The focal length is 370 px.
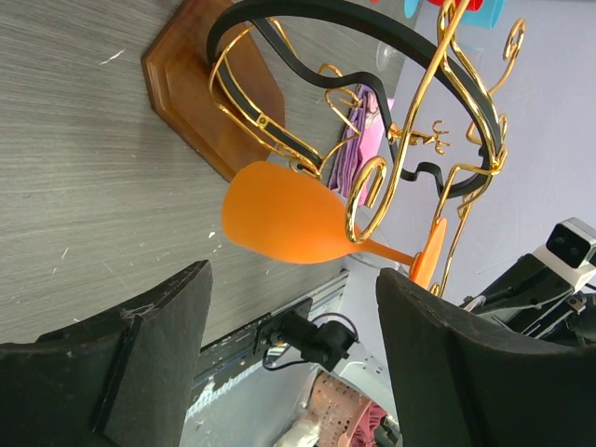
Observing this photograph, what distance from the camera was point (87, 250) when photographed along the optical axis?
0.340 meters

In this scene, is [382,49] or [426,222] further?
[426,222]

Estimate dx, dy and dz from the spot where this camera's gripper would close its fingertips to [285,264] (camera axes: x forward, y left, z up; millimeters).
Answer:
(542, 22, -56)

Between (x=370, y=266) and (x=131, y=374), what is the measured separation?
95.2 centimetres

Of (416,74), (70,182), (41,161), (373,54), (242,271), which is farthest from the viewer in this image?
(416,74)

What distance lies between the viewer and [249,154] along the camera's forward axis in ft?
1.518

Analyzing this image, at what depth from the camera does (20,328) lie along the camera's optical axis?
31.4 cm

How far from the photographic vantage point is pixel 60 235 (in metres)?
0.314

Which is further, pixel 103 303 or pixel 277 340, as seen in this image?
pixel 277 340

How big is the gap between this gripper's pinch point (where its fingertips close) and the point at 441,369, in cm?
7.8

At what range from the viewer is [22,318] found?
0.313 m

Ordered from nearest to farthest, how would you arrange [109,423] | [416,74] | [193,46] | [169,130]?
[109,423] < [193,46] < [169,130] < [416,74]

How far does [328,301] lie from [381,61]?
1.921ft

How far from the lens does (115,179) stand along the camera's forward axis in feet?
1.111

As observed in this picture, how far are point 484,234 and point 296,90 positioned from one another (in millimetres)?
570

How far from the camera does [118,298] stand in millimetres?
392

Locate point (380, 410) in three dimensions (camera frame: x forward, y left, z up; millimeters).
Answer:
(1103, -249, -562)

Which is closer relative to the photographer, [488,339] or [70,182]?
[488,339]

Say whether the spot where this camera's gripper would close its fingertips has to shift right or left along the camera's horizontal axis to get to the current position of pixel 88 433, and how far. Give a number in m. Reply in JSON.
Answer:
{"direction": "left", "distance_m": 0.037}

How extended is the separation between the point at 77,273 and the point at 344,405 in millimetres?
938

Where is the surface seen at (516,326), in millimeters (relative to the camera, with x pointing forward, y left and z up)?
(396, -239, -111)

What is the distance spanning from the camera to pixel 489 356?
62 millimetres

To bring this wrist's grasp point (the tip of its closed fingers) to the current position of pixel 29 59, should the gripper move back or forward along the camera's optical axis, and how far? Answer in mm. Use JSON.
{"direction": "forward", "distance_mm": 102}

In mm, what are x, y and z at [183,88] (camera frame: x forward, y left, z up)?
(350, 110, 132)

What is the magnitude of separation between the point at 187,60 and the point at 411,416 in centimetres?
34.6

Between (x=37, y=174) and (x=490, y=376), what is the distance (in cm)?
33.0

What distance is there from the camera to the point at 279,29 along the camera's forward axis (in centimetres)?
43.0
